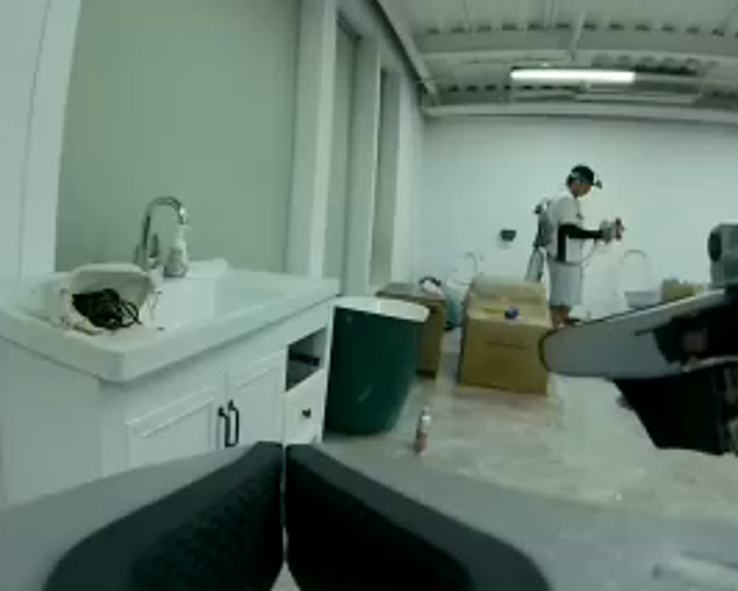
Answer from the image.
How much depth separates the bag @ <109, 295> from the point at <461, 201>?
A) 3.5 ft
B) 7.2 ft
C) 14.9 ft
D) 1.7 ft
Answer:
C
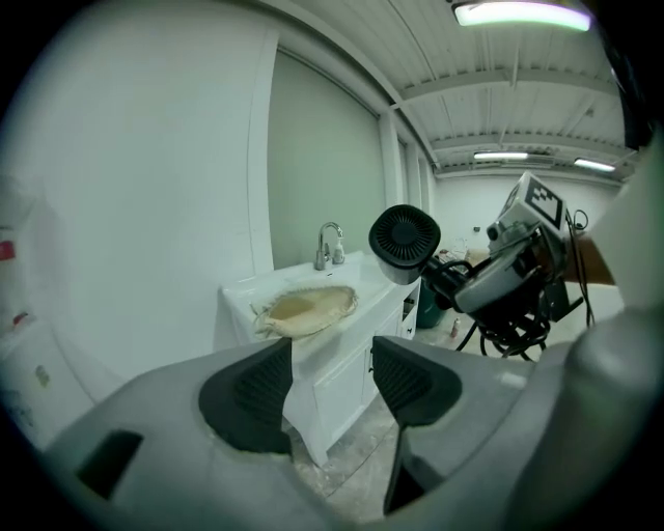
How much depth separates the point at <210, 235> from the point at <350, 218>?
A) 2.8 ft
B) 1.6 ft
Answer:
A
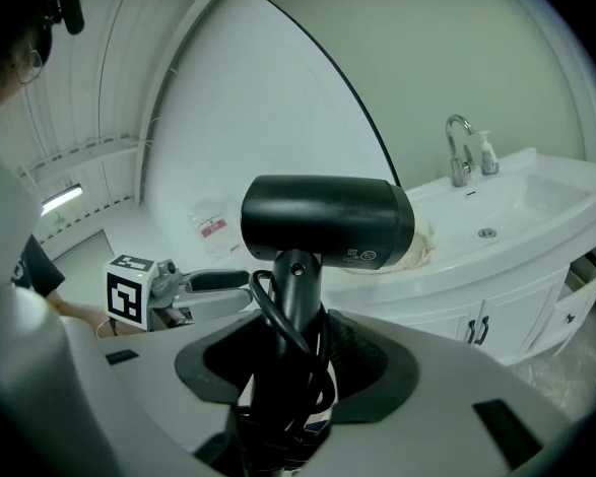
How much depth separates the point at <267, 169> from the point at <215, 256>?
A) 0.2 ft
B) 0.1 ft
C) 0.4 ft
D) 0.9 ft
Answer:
D
